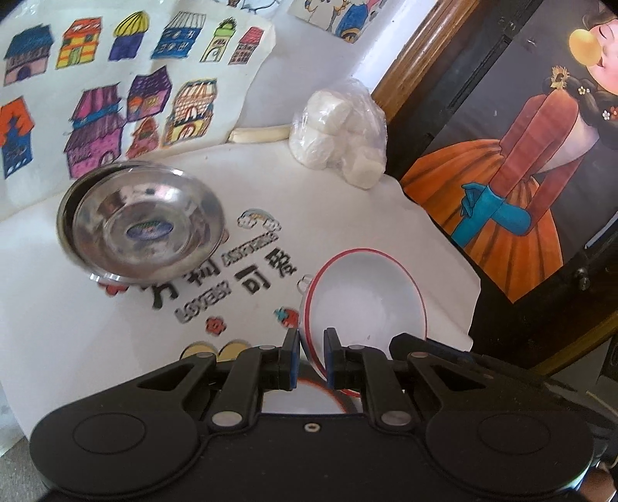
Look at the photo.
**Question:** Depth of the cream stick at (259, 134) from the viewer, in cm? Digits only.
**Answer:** 46.1

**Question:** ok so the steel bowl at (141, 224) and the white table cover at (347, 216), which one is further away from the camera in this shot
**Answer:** white table cover

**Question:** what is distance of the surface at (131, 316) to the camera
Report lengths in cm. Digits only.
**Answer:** 21.5

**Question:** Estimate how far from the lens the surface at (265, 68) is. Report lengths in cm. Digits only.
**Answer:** 37.2

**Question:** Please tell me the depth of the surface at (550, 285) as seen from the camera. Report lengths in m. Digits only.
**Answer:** 0.743

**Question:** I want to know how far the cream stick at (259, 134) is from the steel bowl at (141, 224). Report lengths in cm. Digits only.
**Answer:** 28.6

